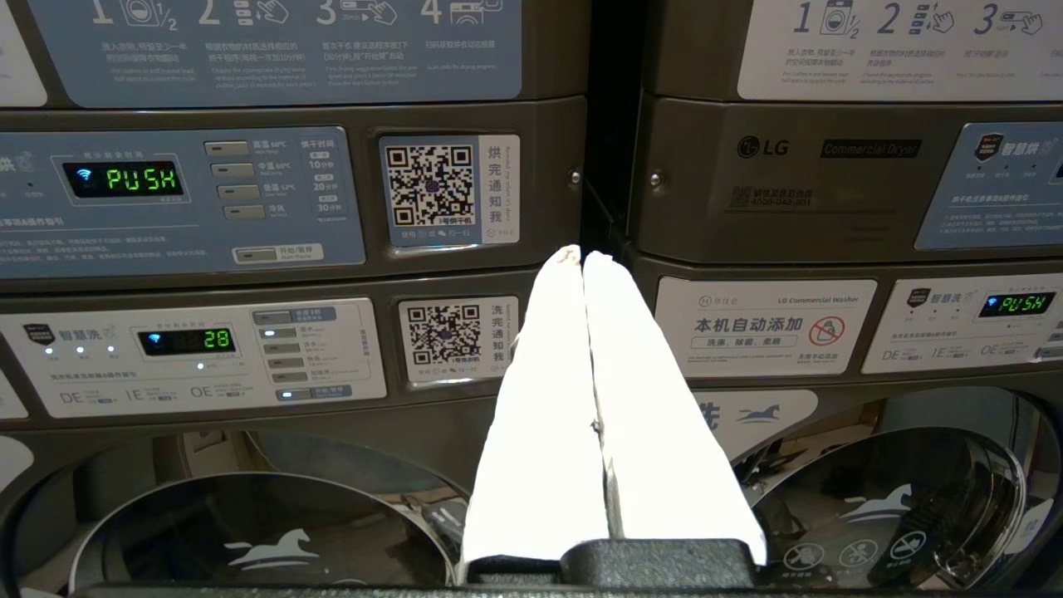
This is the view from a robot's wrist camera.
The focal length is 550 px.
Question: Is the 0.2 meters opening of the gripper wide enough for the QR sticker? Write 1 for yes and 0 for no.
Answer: 1

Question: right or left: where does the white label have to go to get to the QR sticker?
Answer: left

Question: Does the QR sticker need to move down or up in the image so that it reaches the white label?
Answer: down

